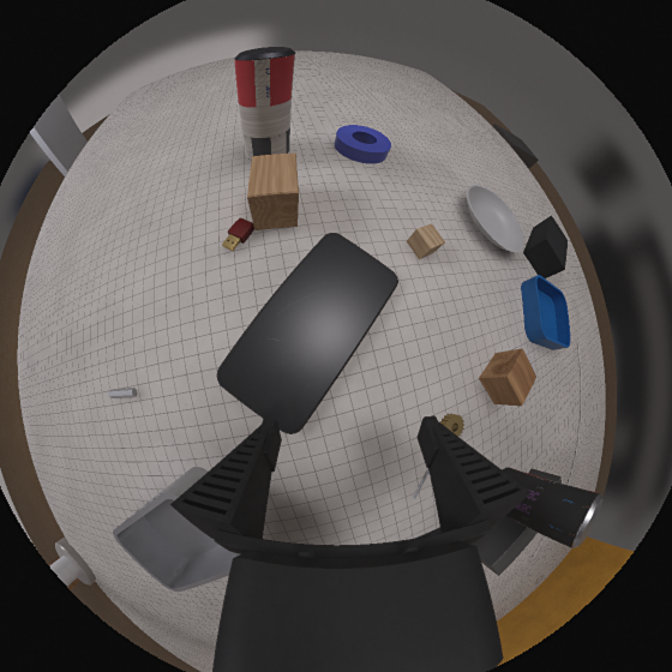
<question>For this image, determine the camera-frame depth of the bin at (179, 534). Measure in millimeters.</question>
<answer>120 mm</answer>
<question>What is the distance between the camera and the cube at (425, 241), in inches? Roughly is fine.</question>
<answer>7 in</answer>
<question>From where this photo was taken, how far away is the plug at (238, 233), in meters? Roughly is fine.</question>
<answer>0.17 m</answer>
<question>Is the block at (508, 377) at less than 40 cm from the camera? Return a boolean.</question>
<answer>True</answer>
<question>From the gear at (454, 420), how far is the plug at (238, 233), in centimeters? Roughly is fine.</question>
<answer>25 cm</answer>
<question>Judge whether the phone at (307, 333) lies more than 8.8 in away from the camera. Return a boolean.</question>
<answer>False</answer>
